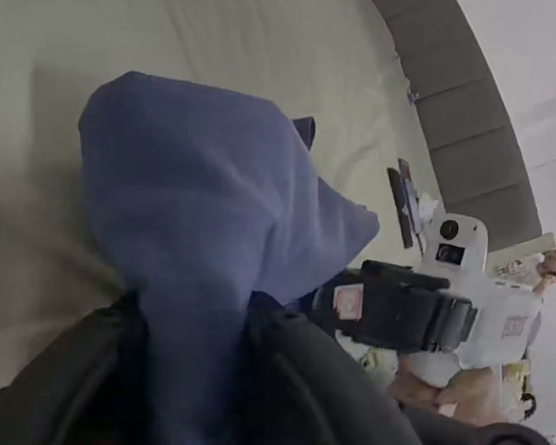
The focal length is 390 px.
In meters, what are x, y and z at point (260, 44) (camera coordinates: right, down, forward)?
(-0.011, -0.146, 0.297)

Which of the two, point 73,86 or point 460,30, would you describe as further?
point 460,30

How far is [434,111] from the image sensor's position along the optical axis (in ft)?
3.555

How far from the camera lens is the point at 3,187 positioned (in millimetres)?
98

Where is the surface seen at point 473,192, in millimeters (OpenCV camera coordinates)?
(565, -62, 1042)

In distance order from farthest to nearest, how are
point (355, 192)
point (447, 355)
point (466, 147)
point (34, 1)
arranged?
point (466, 147)
point (355, 192)
point (447, 355)
point (34, 1)

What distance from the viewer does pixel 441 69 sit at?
1.075 meters

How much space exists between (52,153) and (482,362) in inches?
11.66

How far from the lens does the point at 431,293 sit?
231mm

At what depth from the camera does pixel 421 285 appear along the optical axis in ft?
0.785

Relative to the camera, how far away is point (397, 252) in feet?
2.070

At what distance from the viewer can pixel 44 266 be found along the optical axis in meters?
0.109

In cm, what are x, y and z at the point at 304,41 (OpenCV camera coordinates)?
(3.7, -20.5, 41.3)

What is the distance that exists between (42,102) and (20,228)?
0.154 ft

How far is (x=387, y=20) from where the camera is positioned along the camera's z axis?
114.6 centimetres

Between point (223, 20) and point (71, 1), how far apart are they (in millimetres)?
140

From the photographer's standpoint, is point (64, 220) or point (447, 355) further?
point (447, 355)

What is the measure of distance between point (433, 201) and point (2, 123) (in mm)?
940

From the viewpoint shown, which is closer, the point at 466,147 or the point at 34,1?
the point at 34,1

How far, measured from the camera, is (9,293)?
0.097 m

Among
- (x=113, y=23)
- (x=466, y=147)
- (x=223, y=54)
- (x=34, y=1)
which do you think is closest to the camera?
(x=34, y=1)

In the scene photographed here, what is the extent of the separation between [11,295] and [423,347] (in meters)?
0.222

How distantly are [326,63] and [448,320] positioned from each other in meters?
0.374
